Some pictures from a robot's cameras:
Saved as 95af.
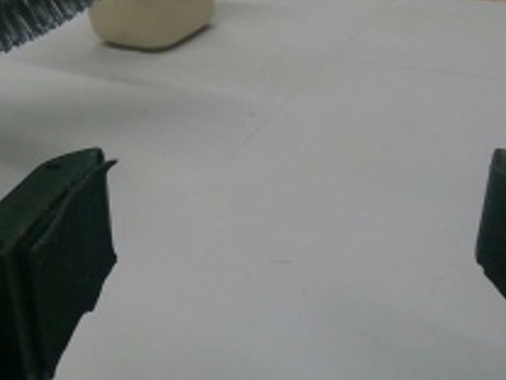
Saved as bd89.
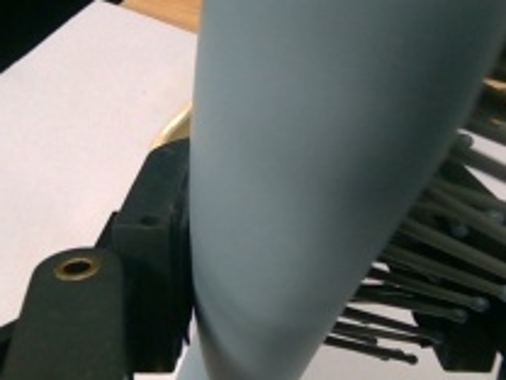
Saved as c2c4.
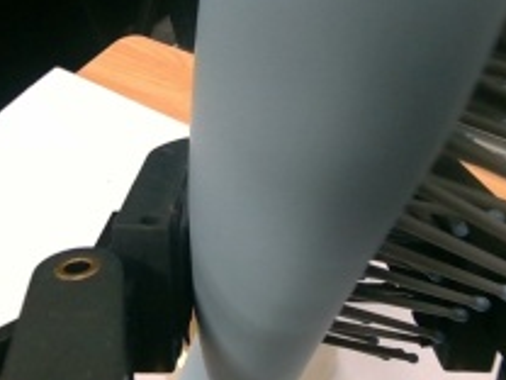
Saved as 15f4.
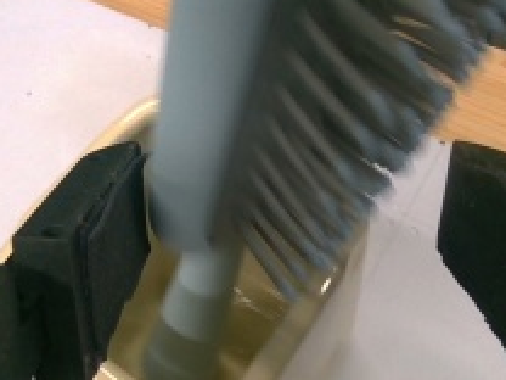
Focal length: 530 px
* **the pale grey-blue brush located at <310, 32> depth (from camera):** 8.6 centimetres
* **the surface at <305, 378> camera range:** 15.2 centimetres
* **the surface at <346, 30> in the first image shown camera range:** 39.4 centimetres
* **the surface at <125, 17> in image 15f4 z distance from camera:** 35.1 centimetres
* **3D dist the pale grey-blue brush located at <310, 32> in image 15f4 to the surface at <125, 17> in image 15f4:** 29.5 centimetres
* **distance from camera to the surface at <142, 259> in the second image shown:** 7.7 centimetres
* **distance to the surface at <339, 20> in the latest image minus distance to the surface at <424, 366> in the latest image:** -13.2 centimetres
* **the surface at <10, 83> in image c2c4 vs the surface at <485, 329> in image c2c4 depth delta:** 112.0 centimetres
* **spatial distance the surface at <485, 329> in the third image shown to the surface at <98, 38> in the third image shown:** 143.2 centimetres
